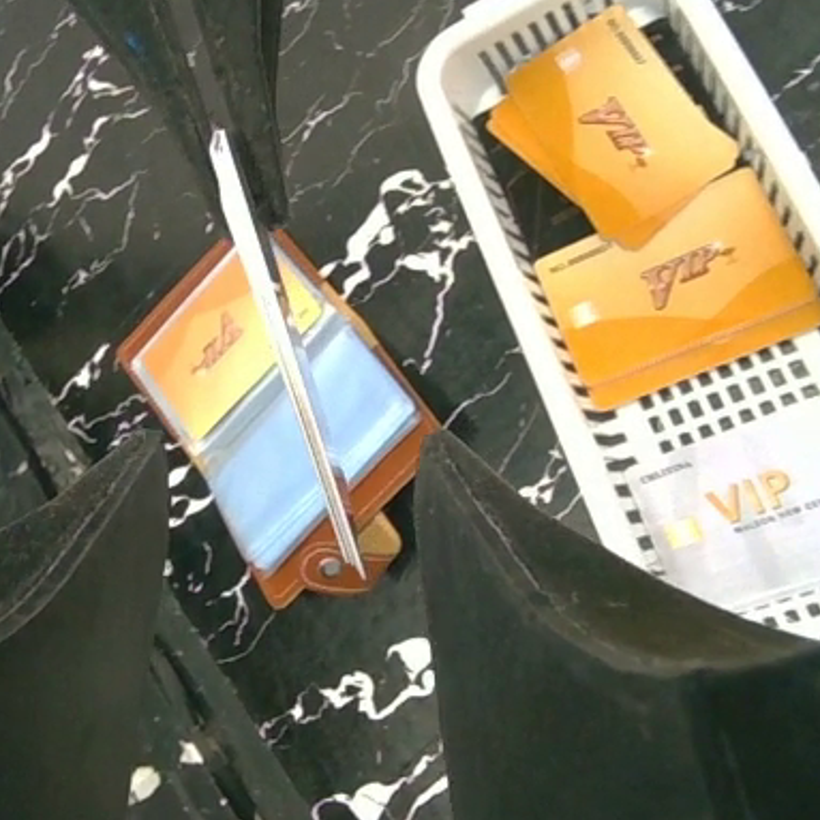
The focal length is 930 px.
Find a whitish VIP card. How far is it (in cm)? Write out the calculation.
Location: (782, 508)
Edge pixels: (753, 421), (815, 583)
Apparent size = √((815 − 753)² + (583 − 421)²) = 173 px
Real size ≈ 5.6 cm
Distance = focal length × real size ÷ apparent size = 930 × 5.6 ÷ 173 = 30.1 cm
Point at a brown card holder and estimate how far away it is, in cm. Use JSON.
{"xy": [315, 572], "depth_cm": 37.2}
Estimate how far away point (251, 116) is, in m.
0.186
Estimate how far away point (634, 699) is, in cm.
4.4
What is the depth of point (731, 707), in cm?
3.9
